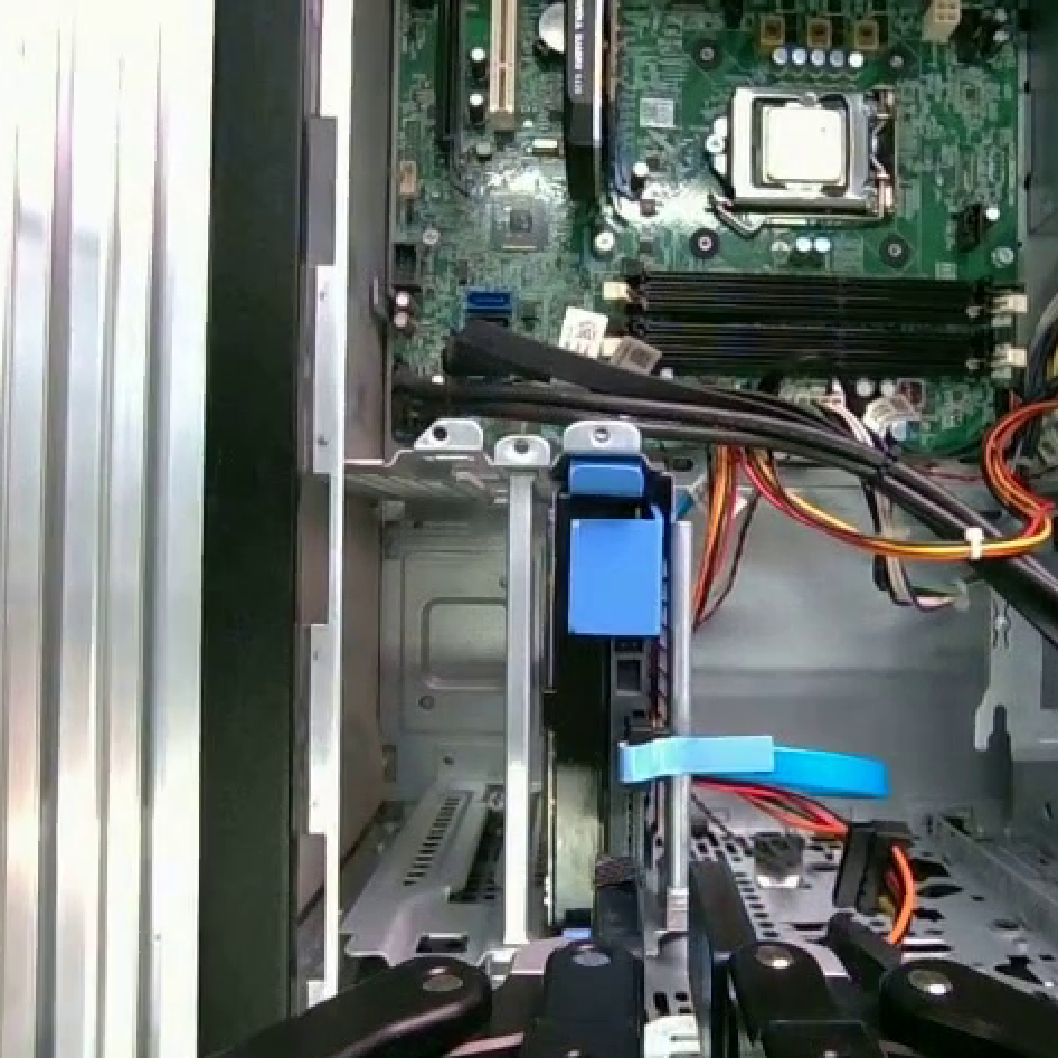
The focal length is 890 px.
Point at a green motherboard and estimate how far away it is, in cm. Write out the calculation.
Location: (488, 218)
Endpoints: (394, 186), (1018, 186)
Apparent size = 1018 - 394 = 624 px
Real size: about 24.8 cm
Depth = focal length * real size / apparent size = 890 * 24.8 / 624 = 35.4 cm
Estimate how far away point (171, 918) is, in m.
0.356
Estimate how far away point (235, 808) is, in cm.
18.1
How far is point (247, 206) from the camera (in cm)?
18.2
